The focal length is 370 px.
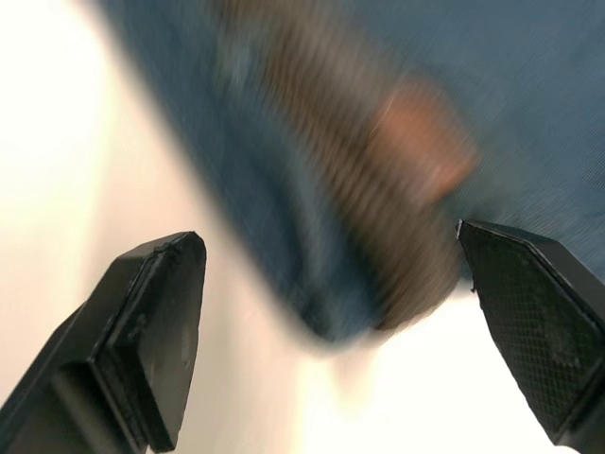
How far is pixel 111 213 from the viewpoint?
0.168m

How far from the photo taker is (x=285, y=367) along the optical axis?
149mm

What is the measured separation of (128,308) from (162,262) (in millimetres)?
13

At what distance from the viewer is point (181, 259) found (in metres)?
0.080

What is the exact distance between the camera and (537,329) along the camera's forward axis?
6.9cm

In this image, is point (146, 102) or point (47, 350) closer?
point (47, 350)

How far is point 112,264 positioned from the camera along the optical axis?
7.0 centimetres

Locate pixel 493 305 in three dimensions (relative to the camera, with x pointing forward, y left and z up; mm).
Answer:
(85, -44, -19)

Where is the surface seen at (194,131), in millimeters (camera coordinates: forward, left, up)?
(165, 48, 40)

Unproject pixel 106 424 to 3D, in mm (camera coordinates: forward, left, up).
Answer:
(58, 31, -32)

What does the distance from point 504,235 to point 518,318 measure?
1.7cm

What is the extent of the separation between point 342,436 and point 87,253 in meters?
0.132

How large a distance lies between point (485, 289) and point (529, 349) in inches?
0.75

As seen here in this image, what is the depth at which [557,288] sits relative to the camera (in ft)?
0.207

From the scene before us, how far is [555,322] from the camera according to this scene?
0.064 meters

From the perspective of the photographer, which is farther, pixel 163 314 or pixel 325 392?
pixel 325 392

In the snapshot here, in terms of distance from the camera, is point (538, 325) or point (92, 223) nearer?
point (538, 325)

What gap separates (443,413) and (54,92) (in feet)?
0.781

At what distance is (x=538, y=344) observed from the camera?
0.069 m

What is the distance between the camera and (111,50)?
0.198 m
